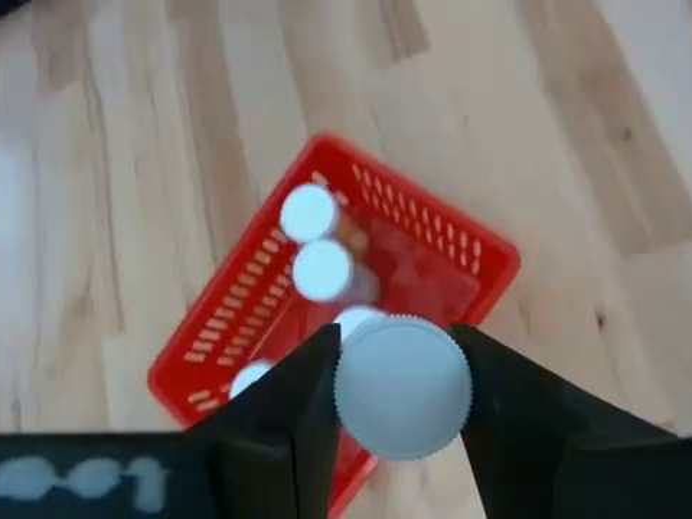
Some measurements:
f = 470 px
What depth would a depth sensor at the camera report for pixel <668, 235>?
Estimated at 8.3 inches.
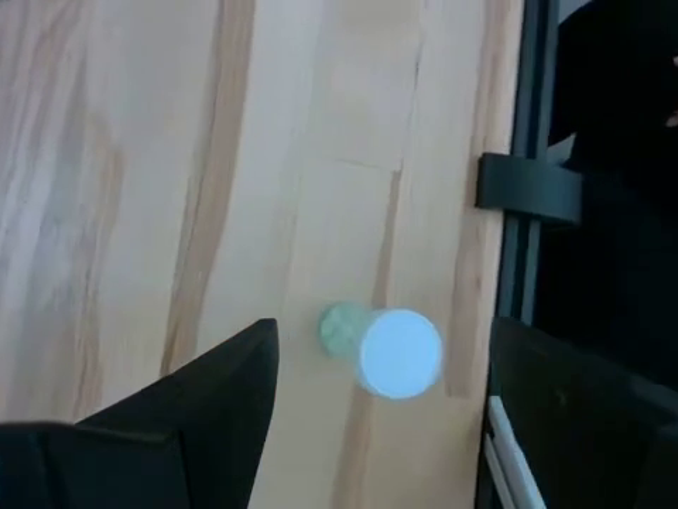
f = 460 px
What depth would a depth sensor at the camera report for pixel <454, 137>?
Estimated at 9.5 inches.
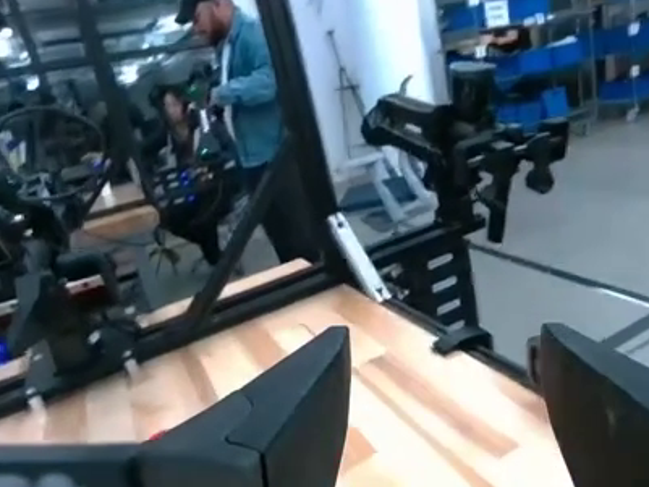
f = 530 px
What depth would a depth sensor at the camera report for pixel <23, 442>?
Estimated at 23.4 inches.
